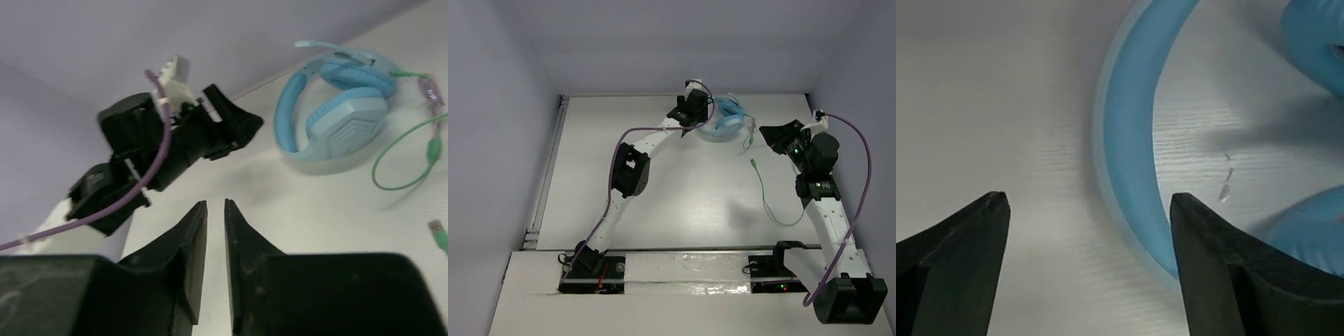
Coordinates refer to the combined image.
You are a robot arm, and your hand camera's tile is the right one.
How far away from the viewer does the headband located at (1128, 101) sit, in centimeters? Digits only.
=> 20
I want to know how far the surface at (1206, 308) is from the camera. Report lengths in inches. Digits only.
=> 4
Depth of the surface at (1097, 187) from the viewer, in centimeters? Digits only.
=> 24
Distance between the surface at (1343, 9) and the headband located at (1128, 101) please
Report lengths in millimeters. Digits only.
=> 96
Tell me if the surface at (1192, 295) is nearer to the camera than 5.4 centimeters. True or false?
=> false
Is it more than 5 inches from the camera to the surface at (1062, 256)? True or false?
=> true
